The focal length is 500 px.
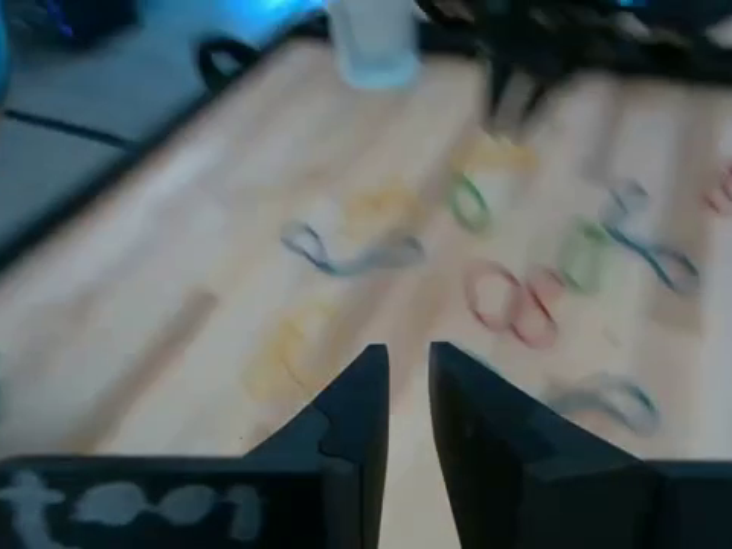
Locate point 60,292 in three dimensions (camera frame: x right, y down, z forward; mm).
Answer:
(-279, 16, 448)

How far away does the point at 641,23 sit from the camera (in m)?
0.292

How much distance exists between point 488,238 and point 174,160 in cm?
37.2

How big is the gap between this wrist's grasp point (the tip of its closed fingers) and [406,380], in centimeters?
25.0

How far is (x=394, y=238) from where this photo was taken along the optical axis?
452 mm

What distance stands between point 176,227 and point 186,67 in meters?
2.617

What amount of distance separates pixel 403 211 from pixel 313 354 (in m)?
0.175

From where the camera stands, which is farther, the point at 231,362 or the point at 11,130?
the point at 11,130

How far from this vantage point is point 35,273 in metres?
0.467

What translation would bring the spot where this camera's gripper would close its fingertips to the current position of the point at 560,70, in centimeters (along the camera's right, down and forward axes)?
(11.5, -15.2, 20.9)

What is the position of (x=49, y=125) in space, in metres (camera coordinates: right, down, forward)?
(-1.566, -0.736, 2.435)

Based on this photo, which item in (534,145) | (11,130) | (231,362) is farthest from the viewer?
(11,130)

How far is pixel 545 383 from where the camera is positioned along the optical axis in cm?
34.0

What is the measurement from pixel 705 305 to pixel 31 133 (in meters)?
2.867

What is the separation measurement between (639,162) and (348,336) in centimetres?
34.5

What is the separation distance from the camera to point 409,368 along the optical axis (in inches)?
14.15

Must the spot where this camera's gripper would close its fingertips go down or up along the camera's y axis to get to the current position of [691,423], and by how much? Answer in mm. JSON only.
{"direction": "down", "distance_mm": 75}

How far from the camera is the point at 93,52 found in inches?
117.64

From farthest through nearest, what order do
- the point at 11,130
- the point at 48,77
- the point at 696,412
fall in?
the point at 48,77
the point at 11,130
the point at 696,412

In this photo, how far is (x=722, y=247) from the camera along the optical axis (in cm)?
40.5

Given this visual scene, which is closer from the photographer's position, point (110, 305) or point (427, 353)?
point (427, 353)

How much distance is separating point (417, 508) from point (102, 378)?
25.6 centimetres

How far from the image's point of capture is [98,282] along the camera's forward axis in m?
0.451

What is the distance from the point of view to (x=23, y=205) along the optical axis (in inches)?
78.95

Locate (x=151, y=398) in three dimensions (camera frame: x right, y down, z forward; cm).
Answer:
(-15.8, 9.2, 36.3)

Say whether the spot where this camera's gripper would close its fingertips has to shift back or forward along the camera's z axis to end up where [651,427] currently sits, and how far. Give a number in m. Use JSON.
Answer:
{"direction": "forward", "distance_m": 0.202}
